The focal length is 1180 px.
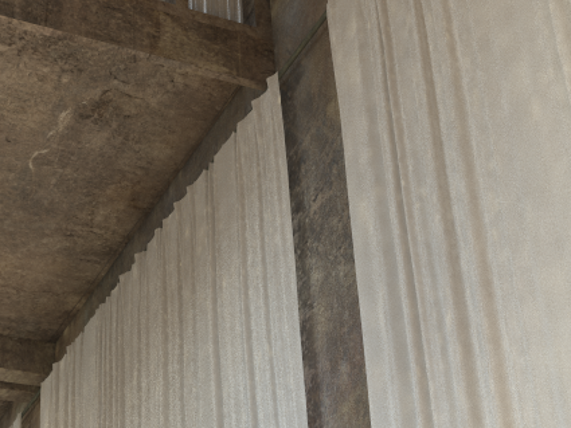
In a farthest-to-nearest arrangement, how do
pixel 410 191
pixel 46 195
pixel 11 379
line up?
pixel 11 379
pixel 46 195
pixel 410 191

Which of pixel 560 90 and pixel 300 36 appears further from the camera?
pixel 300 36

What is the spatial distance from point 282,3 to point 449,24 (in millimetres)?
3598

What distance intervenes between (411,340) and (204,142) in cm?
563

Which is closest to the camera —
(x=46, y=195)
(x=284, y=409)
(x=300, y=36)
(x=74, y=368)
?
(x=284, y=409)

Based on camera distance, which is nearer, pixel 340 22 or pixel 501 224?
pixel 501 224

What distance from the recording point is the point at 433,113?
868 cm

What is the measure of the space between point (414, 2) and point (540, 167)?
90.5 inches

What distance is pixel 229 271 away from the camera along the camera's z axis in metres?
11.5

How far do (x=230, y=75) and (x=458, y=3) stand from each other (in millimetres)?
3387

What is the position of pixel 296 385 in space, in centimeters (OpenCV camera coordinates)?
(9, 143, 977)

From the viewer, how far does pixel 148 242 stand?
567 inches

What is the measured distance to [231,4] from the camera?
1258 cm

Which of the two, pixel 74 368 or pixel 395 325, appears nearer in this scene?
pixel 395 325

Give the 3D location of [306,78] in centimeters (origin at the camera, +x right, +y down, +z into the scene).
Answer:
(19, -125, 1116)

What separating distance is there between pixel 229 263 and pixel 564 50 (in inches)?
195

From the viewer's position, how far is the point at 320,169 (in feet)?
34.5

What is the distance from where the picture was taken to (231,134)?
12.2 meters

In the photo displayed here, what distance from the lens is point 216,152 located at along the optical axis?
12.9m

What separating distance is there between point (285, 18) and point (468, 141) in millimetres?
4165

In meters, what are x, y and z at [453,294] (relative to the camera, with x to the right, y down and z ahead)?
(1.11, 0.54, 7.90)

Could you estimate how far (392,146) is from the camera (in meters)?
9.04

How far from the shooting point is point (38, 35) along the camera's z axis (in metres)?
11.7
